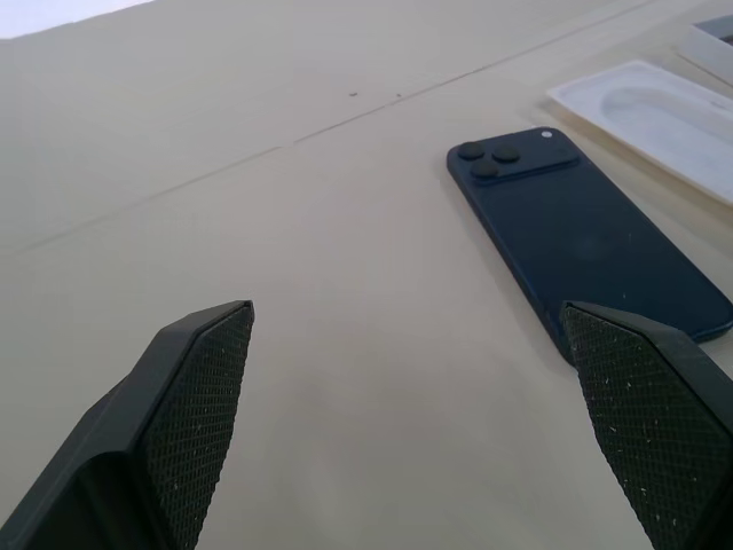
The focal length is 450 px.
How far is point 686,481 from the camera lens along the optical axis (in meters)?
0.063

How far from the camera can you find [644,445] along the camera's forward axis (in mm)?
73

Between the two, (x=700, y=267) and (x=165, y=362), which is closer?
(x=165, y=362)

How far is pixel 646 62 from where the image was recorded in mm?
337

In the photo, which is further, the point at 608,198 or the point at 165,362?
the point at 608,198

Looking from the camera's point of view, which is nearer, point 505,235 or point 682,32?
point 505,235

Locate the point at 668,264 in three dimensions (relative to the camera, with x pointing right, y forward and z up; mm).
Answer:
(136, 202, 6)

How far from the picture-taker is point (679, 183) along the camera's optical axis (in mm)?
246

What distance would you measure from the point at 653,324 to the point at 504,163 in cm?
19.7

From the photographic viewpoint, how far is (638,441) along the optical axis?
0.074 metres

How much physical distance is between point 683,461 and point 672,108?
0.308 meters

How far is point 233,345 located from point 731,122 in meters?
0.331

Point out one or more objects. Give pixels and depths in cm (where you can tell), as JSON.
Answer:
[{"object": "phone", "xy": [585, 236]}, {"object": "insert tray", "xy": [670, 114], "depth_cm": 28.7}]

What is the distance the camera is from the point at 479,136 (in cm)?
29.3

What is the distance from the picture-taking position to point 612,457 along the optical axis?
0.082 metres

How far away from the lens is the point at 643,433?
0.240 ft

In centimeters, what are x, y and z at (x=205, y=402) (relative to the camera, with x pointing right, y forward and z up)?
(-2.6, 7.4, -2.0)

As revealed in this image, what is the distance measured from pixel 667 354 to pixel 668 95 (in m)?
0.310
